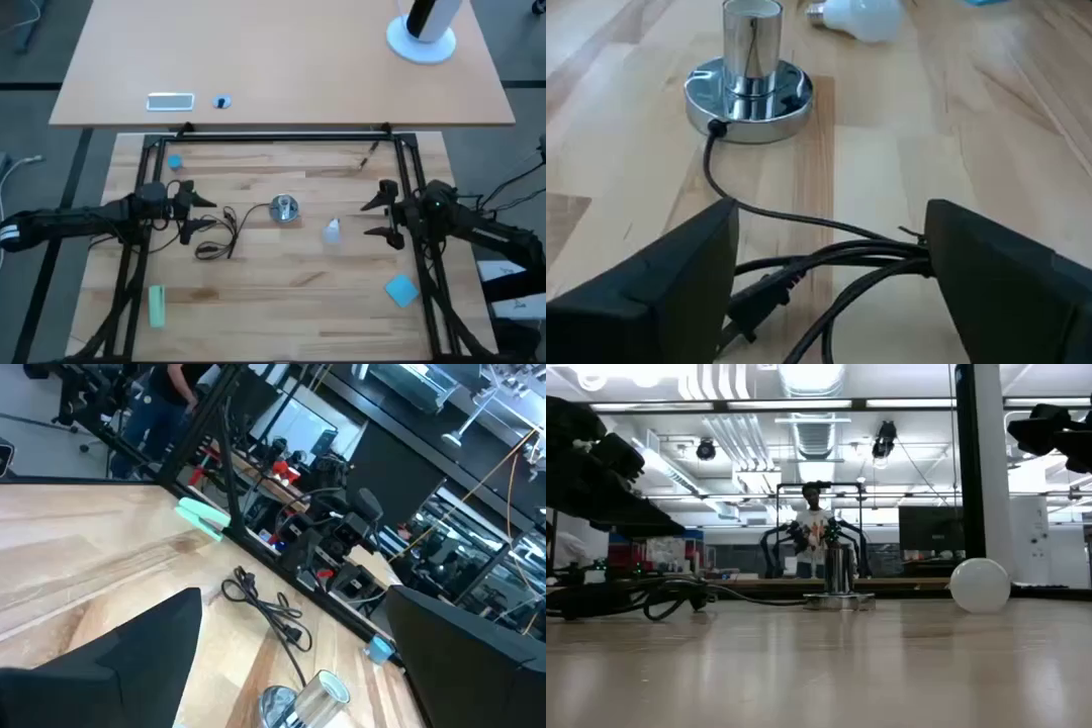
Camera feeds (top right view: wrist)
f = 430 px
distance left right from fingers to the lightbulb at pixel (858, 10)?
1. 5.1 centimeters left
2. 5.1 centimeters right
2
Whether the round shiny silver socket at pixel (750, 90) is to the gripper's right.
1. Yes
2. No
2
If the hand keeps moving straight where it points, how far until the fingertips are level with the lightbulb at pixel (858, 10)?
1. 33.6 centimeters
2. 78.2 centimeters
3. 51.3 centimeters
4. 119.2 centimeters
1
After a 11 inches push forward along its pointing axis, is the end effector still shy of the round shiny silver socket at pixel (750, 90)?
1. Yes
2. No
2
